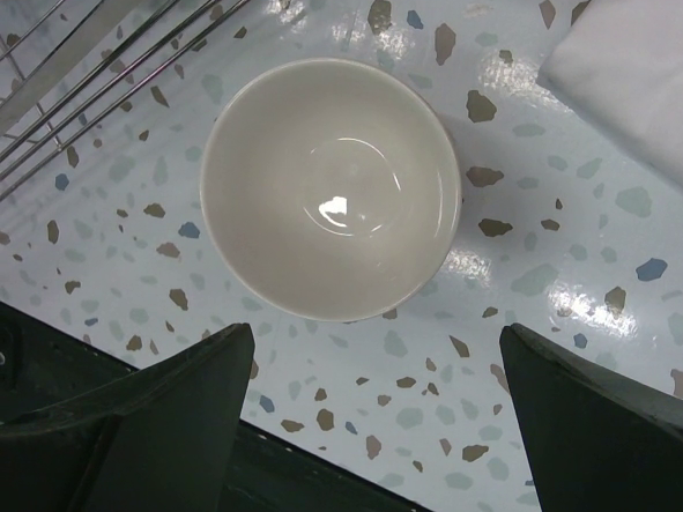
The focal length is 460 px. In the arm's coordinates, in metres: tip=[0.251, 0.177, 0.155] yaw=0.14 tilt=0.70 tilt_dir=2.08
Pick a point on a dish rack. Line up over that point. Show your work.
Dish rack: at (81, 87)
Where the gripper would land: (415, 286)
Error right in the image ≈ -0.266 m
Error up in the image ≈ 0.110 m
Image right, in the arm's axes = (cos(yaw), sin(yaw)) = (cos(0.14), sin(0.14)) = (0.990, 0.140)
Image up, in the arm's axes = (-sin(yaw), cos(yaw)) = (-0.140, 0.990)
Move = error right × image right + error up × image up = -0.266 × (0.990, 0.140) + 0.110 × (-0.140, 0.990) = (-0.279, 0.072) m
New position = tip + move = (0.251, 0.177) + (-0.279, 0.072) = (-0.028, 0.249) m
Distance to move = √((-0.279)² + 0.072²) = 0.288 m
Lined up to begin with (within 0.02 m)? 0.288 ≥ 0.02, so no
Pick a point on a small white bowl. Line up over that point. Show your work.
Small white bowl: at (329, 177)
Where the gripper would land: (415, 286)
Error right in the image ≈ -0.060 m
Error up in the image ≈ 0.047 m
Image right, in the arm's axes = (cos(yaw), sin(yaw)) = (cos(0.14), sin(0.14)) = (0.990, 0.140)
Image up, in the arm's axes = (-sin(yaw), cos(yaw)) = (-0.140, 0.990)
Move = error right × image right + error up × image up = -0.060 × (0.990, 0.140) + 0.047 × (-0.140, 0.990) = (-0.066, 0.038) m
New position = tip + move = (0.251, 0.177) + (-0.066, 0.038) = (0.185, 0.215) m
Distance to move = √((-0.066)² + 0.038²) = 0.076 m
Lined up to begin with (within 0.02 m)? 0.076 ≥ 0.02, so no
